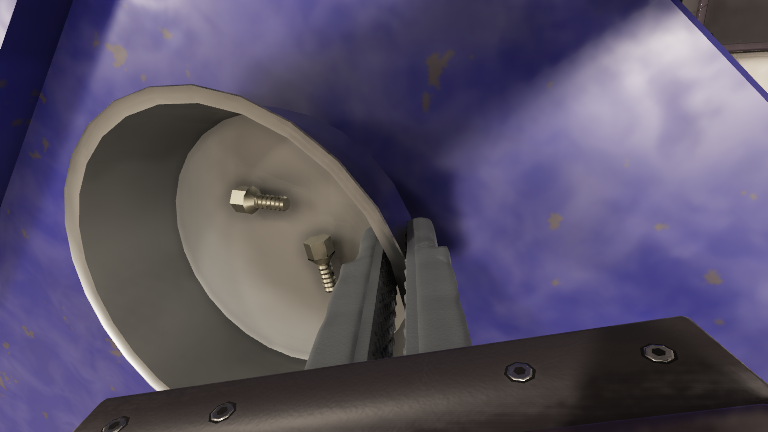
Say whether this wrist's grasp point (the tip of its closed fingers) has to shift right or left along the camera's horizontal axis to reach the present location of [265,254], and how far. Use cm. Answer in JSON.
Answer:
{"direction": "left", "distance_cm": 7.9}

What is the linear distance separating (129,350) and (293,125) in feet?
0.59

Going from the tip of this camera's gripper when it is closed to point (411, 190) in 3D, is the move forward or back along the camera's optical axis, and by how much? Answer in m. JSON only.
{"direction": "forward", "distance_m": 0.053}

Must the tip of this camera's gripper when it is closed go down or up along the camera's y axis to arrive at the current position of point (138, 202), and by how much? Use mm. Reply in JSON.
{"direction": "up", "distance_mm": 21}

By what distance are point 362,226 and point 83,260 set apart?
14.8 cm

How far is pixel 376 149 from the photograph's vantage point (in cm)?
23.5

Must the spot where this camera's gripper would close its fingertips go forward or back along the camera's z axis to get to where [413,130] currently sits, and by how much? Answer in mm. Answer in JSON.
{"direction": "forward", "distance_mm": 40}

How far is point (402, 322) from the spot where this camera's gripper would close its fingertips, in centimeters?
5.7

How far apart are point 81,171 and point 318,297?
0.13m

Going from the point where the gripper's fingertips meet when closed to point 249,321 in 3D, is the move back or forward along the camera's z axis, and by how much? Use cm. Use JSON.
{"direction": "forward", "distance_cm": 8.2}

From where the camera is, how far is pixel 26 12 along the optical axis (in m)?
0.24

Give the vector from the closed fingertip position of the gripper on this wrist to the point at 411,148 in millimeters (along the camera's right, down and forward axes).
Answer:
(7, -52, 44)

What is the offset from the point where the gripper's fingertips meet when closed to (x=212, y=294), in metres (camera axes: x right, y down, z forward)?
(-0.122, 0.038, 0.084)

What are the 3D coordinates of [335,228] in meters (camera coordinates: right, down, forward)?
(-0.026, 0.007, 0.217)

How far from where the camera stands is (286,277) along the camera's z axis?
24.2 centimetres

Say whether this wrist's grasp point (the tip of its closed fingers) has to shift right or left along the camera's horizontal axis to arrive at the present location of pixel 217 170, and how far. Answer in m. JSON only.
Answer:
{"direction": "left", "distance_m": 0.103}

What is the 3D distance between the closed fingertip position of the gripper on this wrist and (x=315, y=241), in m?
0.05

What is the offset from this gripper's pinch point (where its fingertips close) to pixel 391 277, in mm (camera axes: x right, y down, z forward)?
(-5, 11, -22)

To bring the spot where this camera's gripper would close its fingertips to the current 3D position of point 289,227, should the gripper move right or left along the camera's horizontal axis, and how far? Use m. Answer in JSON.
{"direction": "left", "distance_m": 0.061}

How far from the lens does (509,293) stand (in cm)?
24.4
